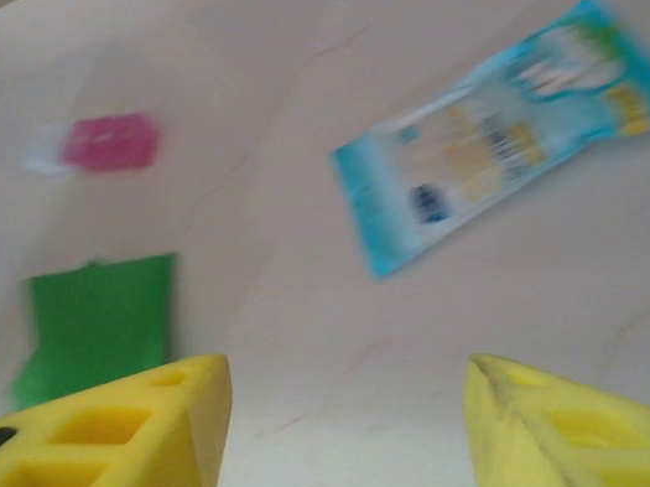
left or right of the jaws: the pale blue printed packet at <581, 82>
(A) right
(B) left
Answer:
A
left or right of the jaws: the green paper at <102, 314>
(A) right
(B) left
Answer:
B
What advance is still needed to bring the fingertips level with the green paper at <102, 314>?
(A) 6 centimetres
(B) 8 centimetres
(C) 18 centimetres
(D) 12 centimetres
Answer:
C
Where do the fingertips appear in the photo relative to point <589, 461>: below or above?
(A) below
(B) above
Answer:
B
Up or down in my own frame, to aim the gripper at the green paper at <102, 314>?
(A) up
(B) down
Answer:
B
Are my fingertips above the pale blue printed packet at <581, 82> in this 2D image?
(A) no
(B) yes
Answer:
A
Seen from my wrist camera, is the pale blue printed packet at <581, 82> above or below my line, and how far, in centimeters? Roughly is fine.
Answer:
Up by 2 centimetres
